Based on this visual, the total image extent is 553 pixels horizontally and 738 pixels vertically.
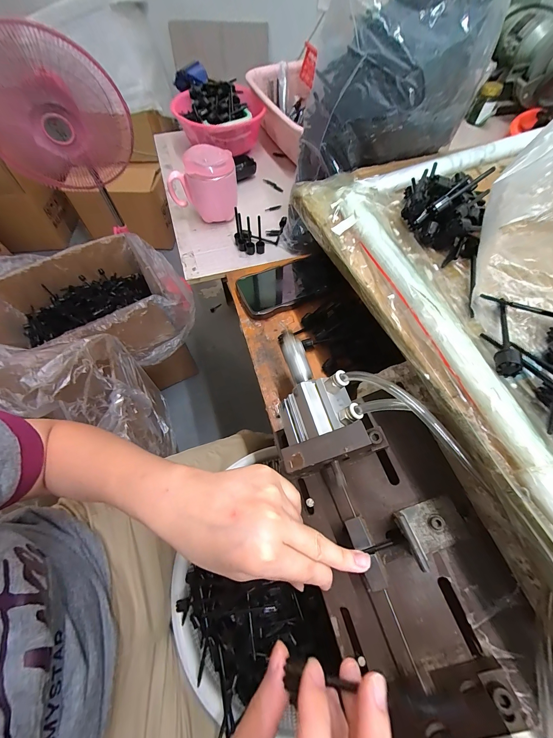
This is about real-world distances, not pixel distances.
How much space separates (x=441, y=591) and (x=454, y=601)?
1.0cm

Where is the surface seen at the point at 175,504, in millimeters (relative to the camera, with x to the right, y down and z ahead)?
(-72, 97, 204)

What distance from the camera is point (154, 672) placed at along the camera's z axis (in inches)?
13.55

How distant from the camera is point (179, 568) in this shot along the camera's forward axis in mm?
417

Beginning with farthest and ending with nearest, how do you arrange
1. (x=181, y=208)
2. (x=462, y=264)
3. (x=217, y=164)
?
(x=181, y=208) → (x=217, y=164) → (x=462, y=264)

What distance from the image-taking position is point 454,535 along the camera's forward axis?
0.760 ft

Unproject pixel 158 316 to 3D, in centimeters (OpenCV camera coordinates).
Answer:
(-34.1, -15.2, 81.6)

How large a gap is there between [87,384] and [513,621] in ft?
2.38

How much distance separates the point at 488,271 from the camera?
263 mm

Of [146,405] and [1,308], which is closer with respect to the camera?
[146,405]

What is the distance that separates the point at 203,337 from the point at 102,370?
644mm

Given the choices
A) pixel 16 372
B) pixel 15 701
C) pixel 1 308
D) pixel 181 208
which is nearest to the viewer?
pixel 15 701

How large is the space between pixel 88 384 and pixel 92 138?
25.58 inches

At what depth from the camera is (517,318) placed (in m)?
0.24

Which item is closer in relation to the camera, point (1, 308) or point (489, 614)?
point (489, 614)

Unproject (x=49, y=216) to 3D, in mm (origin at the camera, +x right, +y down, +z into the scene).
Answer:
(-1146, -771, 1421)

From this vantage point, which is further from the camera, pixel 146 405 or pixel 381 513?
pixel 146 405

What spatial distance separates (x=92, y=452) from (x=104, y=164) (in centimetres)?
93.9

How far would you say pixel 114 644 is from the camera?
0.31 metres

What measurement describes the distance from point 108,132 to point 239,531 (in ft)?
3.36

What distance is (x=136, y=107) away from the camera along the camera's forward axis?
122.2 centimetres

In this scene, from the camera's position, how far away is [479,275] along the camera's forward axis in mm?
260

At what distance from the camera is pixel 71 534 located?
0.35 meters
